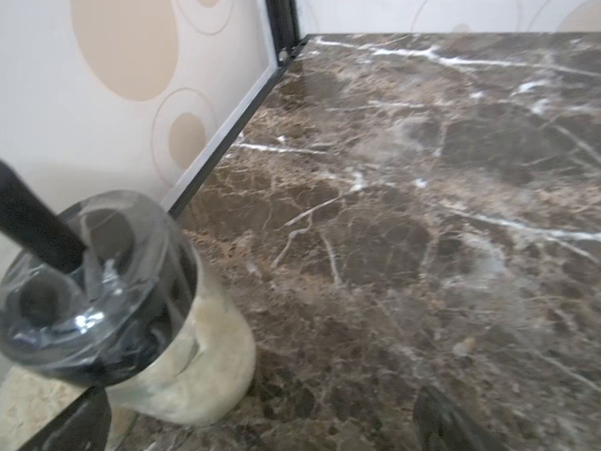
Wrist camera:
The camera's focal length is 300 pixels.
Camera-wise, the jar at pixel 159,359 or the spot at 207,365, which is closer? jar at pixel 159,359
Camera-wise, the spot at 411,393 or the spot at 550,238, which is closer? spot at 411,393
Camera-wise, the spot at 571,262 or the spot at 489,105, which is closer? spot at 571,262
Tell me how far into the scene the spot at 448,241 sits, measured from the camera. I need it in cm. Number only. 20.3
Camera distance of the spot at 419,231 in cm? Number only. 21.0
